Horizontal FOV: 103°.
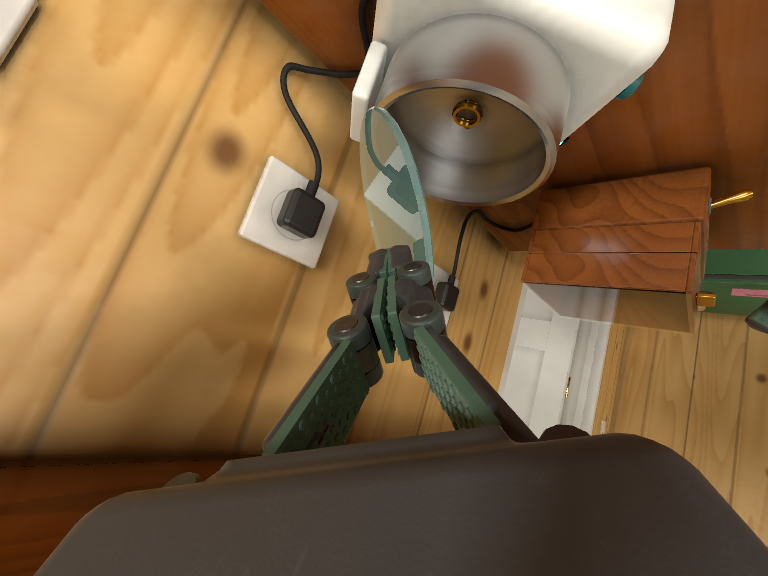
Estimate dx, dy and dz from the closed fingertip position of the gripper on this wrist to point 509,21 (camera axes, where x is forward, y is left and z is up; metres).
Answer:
(0.000, -0.065, 0.143)

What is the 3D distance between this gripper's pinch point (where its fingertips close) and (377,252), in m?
0.018

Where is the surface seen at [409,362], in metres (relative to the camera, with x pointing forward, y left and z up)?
(0.459, -0.038, -0.112)

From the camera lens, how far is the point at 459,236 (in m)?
0.479

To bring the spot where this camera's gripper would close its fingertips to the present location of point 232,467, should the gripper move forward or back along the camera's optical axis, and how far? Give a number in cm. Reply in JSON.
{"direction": "back", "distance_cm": 11.3}

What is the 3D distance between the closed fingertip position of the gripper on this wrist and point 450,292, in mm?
304

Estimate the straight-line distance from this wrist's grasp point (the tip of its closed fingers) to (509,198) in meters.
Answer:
0.150

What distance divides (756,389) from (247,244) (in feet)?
6.274

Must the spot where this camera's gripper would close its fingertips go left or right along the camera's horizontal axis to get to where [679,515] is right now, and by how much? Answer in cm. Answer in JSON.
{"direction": "right", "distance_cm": 2.5}

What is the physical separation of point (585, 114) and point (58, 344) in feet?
1.308

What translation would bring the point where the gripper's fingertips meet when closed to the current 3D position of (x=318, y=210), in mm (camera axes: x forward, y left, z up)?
(130, 69, 71)

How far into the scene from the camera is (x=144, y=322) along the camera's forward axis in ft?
0.794

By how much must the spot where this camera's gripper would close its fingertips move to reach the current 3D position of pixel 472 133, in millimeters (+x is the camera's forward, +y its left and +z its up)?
(86, -69, 124)

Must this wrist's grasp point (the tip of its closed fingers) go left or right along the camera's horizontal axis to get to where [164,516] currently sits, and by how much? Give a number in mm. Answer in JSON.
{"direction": "left", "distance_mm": 37}

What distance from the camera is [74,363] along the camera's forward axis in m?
0.217

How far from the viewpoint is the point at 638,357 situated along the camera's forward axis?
1498 mm

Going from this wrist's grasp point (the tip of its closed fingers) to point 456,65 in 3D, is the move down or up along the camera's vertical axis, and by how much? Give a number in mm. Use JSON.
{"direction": "up", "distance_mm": 116}

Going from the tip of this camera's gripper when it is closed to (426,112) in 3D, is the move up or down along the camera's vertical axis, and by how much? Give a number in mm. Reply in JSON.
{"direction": "up", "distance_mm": 138}

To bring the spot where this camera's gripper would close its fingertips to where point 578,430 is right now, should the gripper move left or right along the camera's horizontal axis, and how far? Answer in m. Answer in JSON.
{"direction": "right", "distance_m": 0.026}

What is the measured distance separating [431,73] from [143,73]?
0.219 metres
